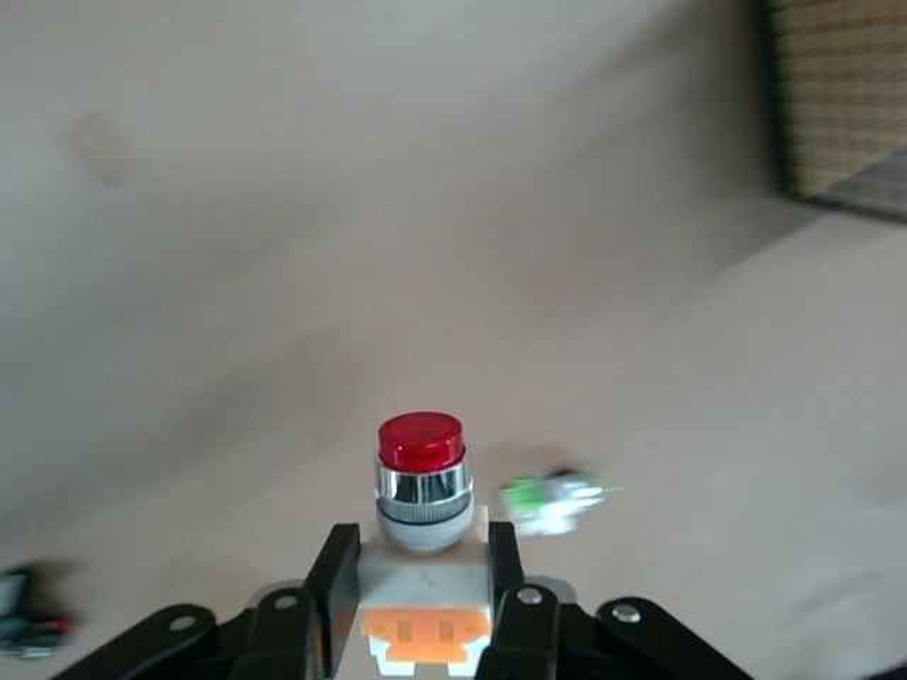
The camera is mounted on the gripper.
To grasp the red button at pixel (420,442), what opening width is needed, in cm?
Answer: My estimate is 2 centimetres.
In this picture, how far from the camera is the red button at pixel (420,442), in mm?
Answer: 143 millimetres from the camera.
